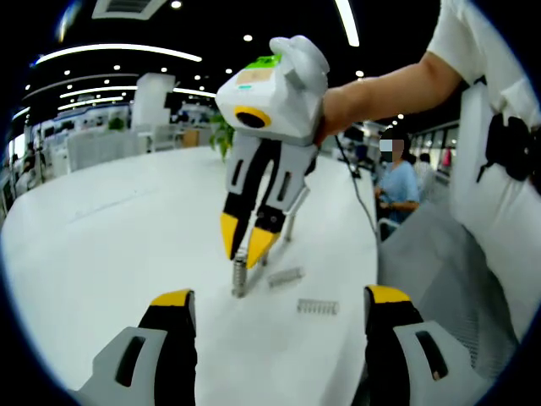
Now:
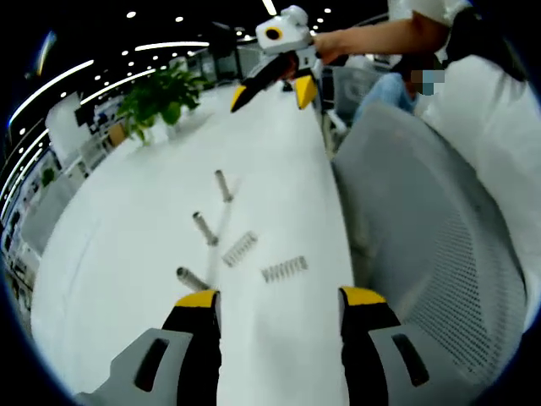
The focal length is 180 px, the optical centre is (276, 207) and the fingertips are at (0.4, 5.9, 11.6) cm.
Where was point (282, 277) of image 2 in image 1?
[313, 313]
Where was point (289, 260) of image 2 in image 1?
[325, 301]
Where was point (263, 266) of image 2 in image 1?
[301, 298]
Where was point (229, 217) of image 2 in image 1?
[284, 252]
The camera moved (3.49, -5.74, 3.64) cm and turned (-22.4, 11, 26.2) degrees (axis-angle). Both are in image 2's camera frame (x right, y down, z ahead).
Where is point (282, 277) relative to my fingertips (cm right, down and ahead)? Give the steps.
Same point in image 1: (313, 313)
Lens distortion: too large to triangulate
Depth by eye ≈ 19.8 cm
Right of the camera ≈ 0.7 cm
Down from the camera ≈ 8.1 cm
Offset = (right, down, depth) - fingertips = (0.7, 8.1, 19.8) - (0.4, 5.9, 11.6) = (0.3, 2.2, 8.2) cm
Between the fingers? no
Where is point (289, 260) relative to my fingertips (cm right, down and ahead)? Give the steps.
Same point in image 1: (325, 301)
Lens distortion: too large to triangulate
Depth by eye ≈ 21.2 cm
Right of the camera ≈ 1.6 cm
Down from the camera ≈ 6.5 cm
Offset = (right, down, depth) - fingertips = (1.6, 6.5, 21.2) - (0.4, 5.9, 11.6) = (1.2, 0.6, 9.6) cm
Between the fingers? no
